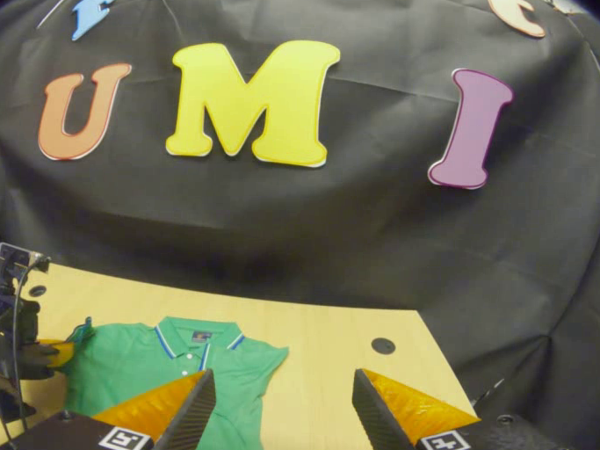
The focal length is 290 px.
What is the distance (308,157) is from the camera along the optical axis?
0.555 metres

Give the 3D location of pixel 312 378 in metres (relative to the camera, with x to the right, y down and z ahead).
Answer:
(0.024, 0.298, 0.420)

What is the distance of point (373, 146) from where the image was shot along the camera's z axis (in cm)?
53.6

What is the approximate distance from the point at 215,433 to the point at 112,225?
60.7 cm

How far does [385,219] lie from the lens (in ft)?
1.979

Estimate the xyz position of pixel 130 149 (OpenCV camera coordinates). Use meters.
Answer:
(-0.389, -0.211, 0.552)

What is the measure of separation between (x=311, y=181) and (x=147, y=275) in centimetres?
51.3

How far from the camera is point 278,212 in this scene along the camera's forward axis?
0.600 metres

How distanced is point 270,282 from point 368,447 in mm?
482

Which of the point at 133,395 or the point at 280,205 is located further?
the point at 280,205

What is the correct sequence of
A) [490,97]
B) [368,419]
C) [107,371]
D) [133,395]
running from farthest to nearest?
[490,97], [107,371], [133,395], [368,419]

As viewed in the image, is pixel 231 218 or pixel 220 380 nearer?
pixel 220 380

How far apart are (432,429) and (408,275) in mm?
628

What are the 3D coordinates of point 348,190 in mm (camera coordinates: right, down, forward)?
(100, -82, 574)

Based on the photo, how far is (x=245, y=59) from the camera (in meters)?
0.487

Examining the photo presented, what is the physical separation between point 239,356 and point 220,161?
0.439 meters

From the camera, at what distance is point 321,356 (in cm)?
48.0

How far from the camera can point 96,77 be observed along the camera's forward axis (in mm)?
481

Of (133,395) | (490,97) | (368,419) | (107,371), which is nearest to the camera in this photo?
(368,419)

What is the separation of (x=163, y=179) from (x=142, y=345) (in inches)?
15.83

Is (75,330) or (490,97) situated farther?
(490,97)

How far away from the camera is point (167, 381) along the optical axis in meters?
0.344

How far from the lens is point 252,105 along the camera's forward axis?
51.9cm
